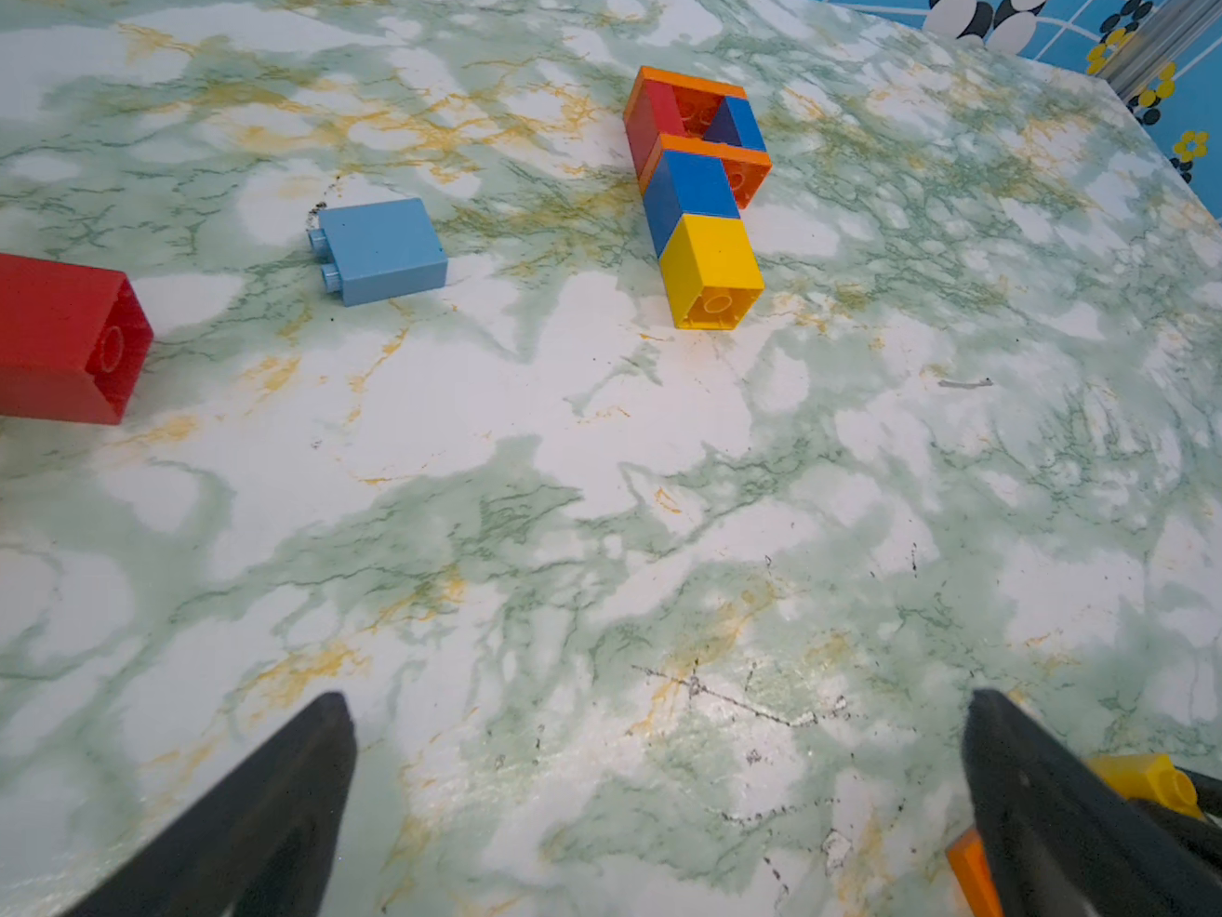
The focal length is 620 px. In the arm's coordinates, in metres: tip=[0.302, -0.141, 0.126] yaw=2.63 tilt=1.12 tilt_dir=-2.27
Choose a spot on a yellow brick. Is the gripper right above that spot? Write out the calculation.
Yellow brick: pixel (712, 278)
Going straight down, the gripper lands at: (501, 781)
Error right in the image ≈ 0.062 m
Error up in the image ≈ 0.176 m
Image right, in the arm's axes = (cos(yaw), sin(yaw)) = (cos(2.63), sin(2.63)) = (-0.872, 0.490)
Image up, in the arm's axes = (-sin(yaw), cos(yaw)) = (-0.490, -0.872)
Move = error right × image right + error up × image up = 0.062 × (-0.872, 0.490) + 0.176 × (-0.490, -0.872) = (-0.140, -0.123) m
Goal = tip + move = (0.302, -0.141) + (-0.140, -0.123) = (0.162, -0.264) m
Length of the move = √((-0.140)² + (-0.123)²) = 0.186 m
Lined up (within 0.02 m)? 0.186 ≥ 0.02, so no
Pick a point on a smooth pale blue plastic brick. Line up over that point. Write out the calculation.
Smooth pale blue plastic brick: pixel (378, 247)
Going straight down, the gripper lands at: (501, 781)
Error right in the image ≈ -0.073 m
Error up in the image ≈ 0.160 m
Image right, in the arm's axes = (cos(yaw), sin(yaw)) = (cos(2.63), sin(2.63)) = (-0.872, 0.490)
Image up, in the arm's axes = (-sin(yaw), cos(yaw)) = (-0.490, -0.872)
Move = error right × image right + error up × image up = -0.073 × (-0.872, 0.490) + 0.160 × (-0.490, -0.872) = (-0.015, -0.175) m
Goal = tip + move = (0.302, -0.141) + (-0.015, -0.175) = (0.287, -0.316) m
Length of the move = √((-0.015)² + (-0.175)²) = 0.176 m
Lined up already (within 0.02 m)? 0.176 ≥ 0.02, so no
